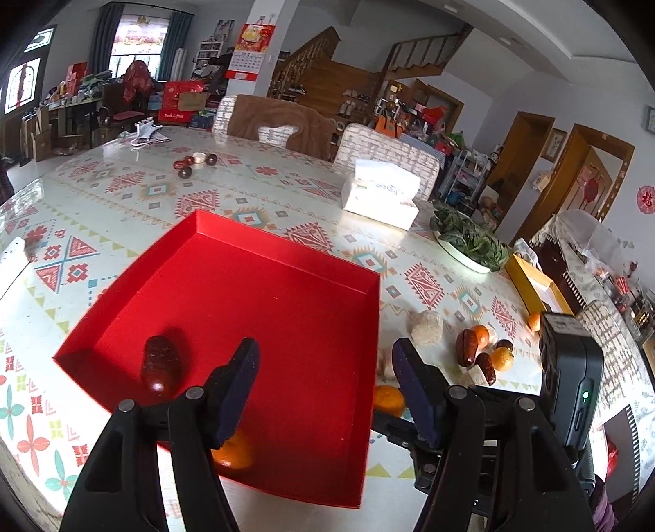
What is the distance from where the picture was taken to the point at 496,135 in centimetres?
307.9

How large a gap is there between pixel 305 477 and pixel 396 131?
294.2 cm

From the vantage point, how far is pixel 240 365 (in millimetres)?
91

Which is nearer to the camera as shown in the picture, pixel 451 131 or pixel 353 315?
pixel 353 315

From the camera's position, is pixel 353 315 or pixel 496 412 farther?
pixel 353 315

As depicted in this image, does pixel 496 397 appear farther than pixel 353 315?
No

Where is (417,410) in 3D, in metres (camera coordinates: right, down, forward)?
(0.033, 0.049, 0.079)

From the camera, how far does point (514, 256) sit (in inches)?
20.92

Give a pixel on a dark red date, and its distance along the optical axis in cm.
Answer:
[159, 368], 13.7 cm

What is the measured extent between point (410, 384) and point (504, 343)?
0.302m

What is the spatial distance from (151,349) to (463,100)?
5402 millimetres

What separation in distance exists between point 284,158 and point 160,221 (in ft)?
1.355

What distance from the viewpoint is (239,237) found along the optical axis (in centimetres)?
28.2

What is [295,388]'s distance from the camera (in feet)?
0.619

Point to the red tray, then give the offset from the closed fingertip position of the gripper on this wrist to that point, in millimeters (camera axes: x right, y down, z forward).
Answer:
[285,244], offset (-46, -70, 148)

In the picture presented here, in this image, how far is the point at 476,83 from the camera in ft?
9.876

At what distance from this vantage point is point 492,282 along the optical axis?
0.459m

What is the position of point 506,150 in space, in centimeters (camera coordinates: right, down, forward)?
(275.7, -193.1, 278.4)

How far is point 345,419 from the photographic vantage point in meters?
0.179
